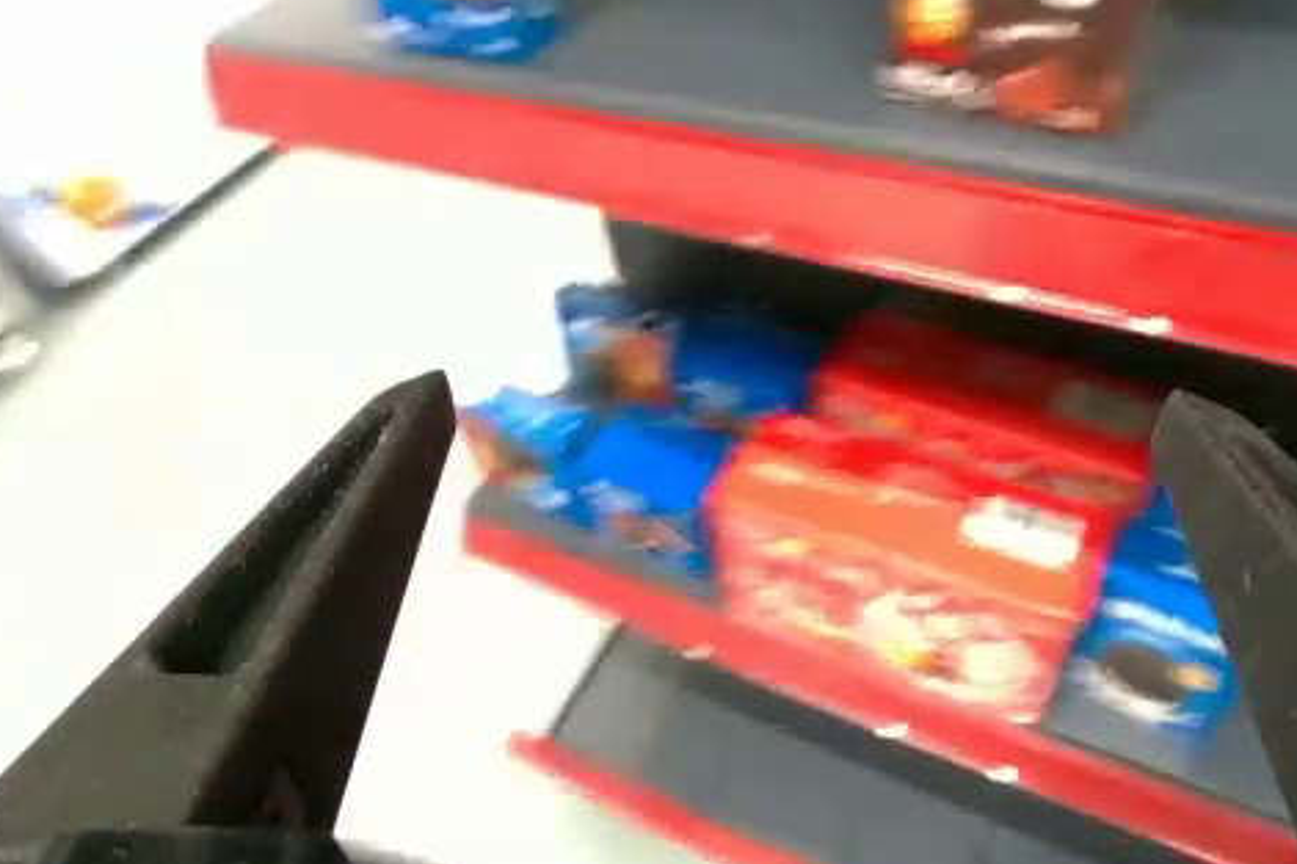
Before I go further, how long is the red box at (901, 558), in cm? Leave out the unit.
23.7
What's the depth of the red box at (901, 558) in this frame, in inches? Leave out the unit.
21.5
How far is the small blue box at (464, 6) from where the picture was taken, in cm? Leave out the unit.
40.5
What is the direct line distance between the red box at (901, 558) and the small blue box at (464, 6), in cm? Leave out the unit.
37.3
